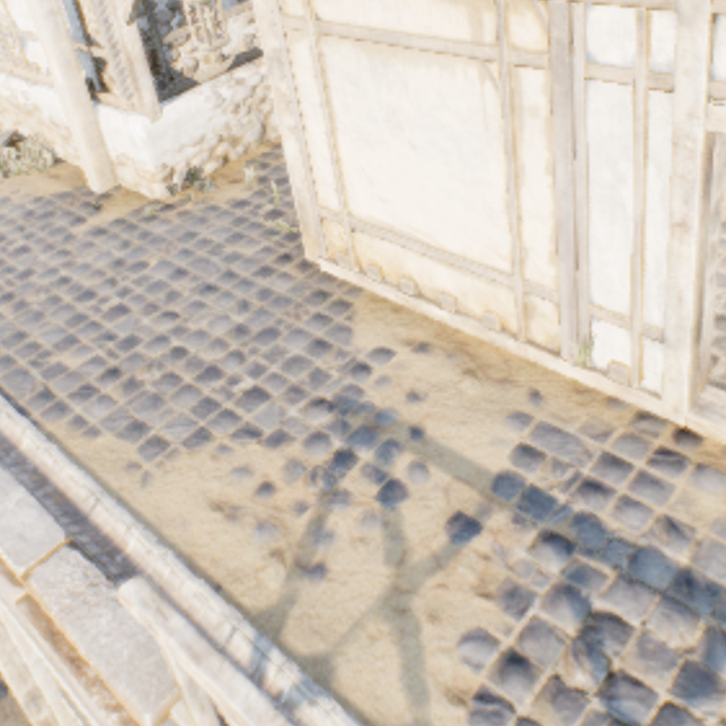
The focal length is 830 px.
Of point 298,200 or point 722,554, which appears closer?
point 722,554

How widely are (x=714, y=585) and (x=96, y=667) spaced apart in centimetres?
342

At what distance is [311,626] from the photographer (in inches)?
201

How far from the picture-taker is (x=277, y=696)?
4816 mm

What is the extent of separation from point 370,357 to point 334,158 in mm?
1665

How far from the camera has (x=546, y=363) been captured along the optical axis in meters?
6.37

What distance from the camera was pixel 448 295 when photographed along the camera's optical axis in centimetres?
677

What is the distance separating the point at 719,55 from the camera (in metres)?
4.09

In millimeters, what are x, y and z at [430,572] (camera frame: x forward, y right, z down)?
(5261, 387, 1160)

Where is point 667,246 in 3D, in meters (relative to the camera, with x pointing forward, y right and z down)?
(4.97, 1.83, -0.73)

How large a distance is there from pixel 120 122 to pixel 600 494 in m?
6.56

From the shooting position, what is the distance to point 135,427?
21.5 ft

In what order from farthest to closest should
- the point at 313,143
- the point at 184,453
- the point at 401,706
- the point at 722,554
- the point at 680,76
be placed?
the point at 313,143, the point at 184,453, the point at 722,554, the point at 401,706, the point at 680,76

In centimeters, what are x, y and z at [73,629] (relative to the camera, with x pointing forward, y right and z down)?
(515, -168, 146)

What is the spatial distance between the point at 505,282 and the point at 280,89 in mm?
2525

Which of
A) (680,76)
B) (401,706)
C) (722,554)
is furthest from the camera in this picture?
(722,554)

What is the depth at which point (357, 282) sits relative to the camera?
7.51 metres

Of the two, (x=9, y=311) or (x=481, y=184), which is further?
(x=9, y=311)

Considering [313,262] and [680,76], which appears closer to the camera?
[680,76]

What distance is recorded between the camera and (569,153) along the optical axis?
507 cm

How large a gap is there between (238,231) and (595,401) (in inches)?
166

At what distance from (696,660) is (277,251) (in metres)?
5.05

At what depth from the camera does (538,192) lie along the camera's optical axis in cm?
549
